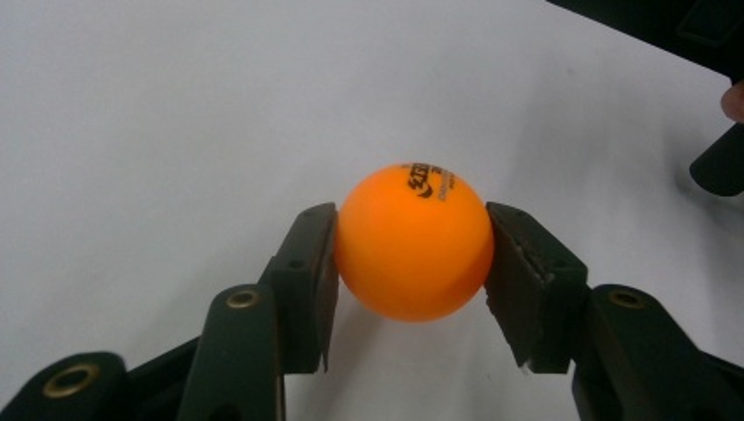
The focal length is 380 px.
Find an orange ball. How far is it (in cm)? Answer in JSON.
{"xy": [414, 234], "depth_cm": 6.9}
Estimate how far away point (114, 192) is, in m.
0.14
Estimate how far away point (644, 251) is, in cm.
17.7
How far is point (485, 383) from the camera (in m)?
0.13
